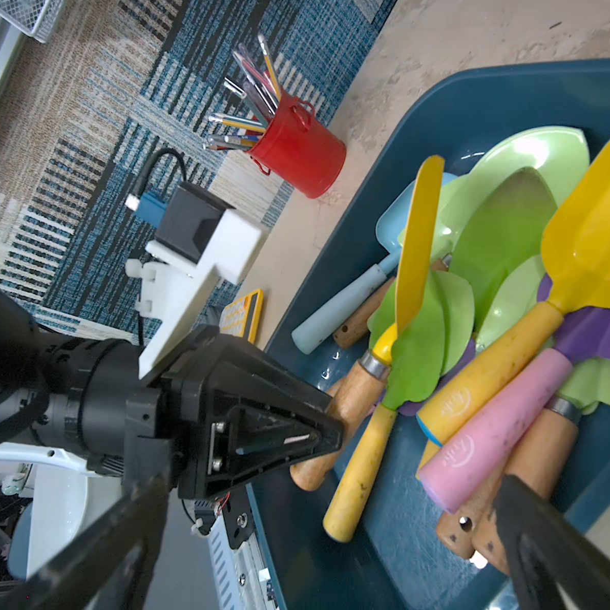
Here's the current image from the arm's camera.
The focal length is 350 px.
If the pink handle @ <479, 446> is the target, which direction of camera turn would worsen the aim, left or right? Left.
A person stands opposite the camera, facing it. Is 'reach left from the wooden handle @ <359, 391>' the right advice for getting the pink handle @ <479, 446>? Yes.
